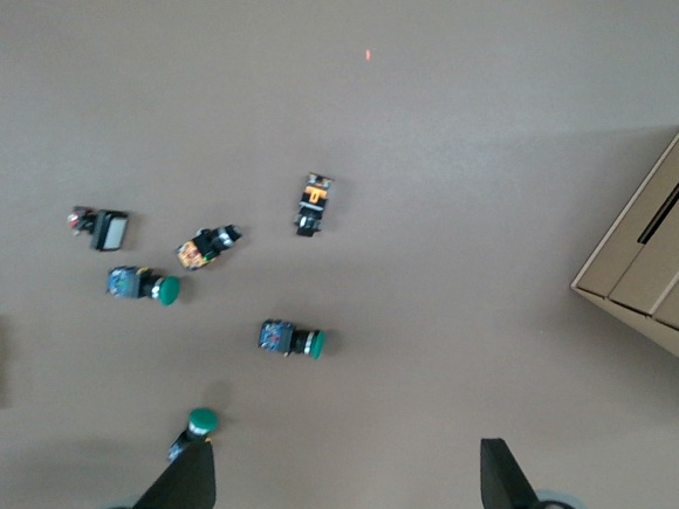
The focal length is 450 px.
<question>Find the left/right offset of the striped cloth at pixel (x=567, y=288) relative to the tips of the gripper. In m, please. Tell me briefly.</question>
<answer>I can't see the striped cloth here.</answer>
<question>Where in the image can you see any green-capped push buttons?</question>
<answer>(x=290, y=339)</answer>
